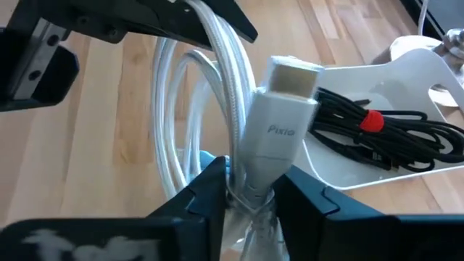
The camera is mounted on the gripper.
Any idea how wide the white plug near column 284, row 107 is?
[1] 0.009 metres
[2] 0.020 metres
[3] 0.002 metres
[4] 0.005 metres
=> 2
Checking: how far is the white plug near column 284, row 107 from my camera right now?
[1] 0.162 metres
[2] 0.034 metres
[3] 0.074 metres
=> 3
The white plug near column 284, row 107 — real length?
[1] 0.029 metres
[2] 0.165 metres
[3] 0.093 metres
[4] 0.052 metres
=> 4
